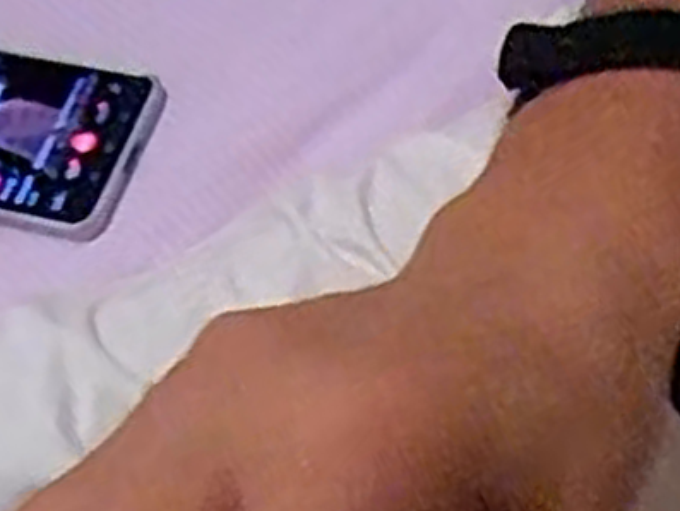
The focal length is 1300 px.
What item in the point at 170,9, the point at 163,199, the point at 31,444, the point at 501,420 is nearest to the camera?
the point at 501,420

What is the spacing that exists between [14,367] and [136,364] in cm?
3.3

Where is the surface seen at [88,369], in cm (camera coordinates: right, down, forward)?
(-6.8, 3.1, 34.9)

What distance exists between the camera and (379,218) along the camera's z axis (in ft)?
1.243

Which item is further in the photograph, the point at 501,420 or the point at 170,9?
the point at 170,9

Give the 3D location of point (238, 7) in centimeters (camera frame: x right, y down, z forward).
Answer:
(-4.2, -10.3, 54.7)

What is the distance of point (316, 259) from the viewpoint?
372 mm

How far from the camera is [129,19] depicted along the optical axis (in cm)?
54.0

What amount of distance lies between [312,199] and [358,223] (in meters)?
0.021

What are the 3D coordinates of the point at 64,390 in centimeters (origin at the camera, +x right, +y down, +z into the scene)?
(-7.4, 3.6, 34.7)

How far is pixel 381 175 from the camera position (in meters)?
0.395

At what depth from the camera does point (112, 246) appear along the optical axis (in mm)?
479

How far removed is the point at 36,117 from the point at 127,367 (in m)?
0.199

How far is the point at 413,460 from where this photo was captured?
0.173m

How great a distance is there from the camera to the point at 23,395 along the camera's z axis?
346 mm

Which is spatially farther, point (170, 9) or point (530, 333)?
point (170, 9)

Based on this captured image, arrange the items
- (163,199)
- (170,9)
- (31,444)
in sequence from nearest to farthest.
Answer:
(31,444)
(163,199)
(170,9)

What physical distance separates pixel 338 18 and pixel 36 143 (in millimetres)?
135

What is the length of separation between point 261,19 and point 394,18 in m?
0.056

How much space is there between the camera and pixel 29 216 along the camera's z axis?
495 millimetres

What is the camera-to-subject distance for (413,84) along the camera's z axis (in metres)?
0.517

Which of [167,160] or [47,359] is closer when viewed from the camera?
[47,359]
